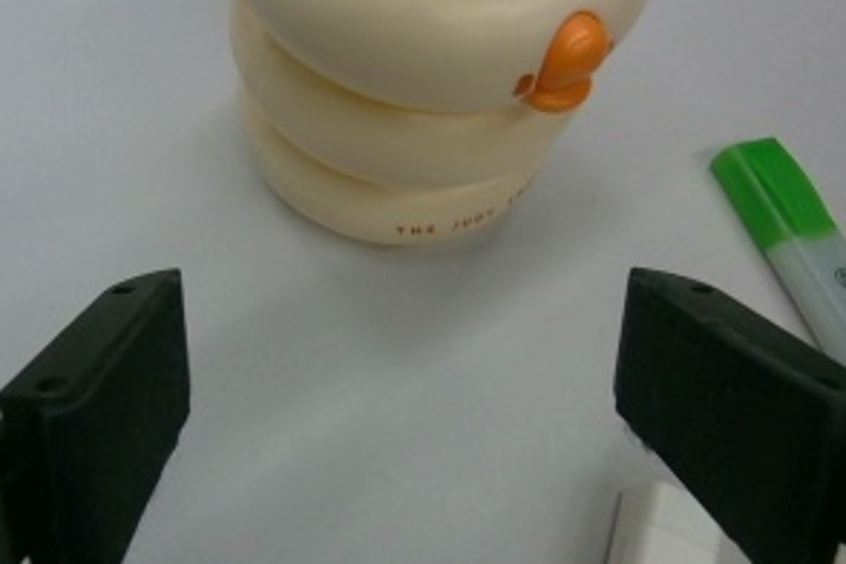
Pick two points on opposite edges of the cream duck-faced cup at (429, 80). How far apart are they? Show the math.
Physical size ≈ 8.6 cm
Endpoints: (243, 80), (591, 80)
Size in pixels = 591 - 243 = 348 px
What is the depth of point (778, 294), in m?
0.211
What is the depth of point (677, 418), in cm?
8.7
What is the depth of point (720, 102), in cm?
24.8
